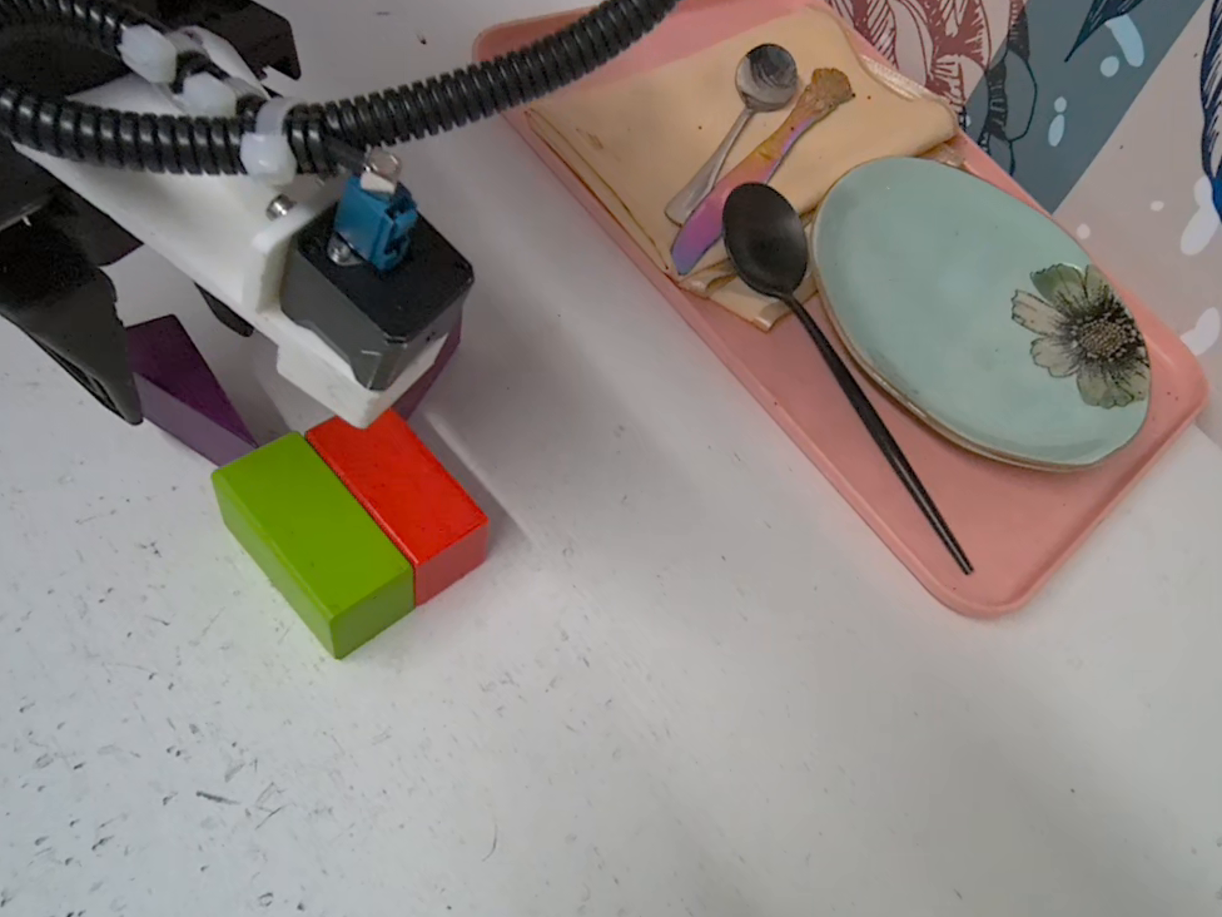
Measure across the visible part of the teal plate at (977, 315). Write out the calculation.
Physical size ≈ 19.5 cm
Edge pixels: (824, 199), (1137, 430)
Apparent size = √((1137 − 824)² + (430 − 199)²) = 389 px
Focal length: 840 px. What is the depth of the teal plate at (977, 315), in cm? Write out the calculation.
Depth = focal length × physical size / apparent size = 840 × 19.5 / 389 = 42.1 cm
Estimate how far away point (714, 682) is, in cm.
31.4
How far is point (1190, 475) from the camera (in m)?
0.47
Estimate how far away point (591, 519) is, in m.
0.33
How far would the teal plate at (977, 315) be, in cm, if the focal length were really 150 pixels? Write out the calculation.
Depth = focal length × physical size / apparent size = 150 × 19.5 / 389 = 7.5 cm
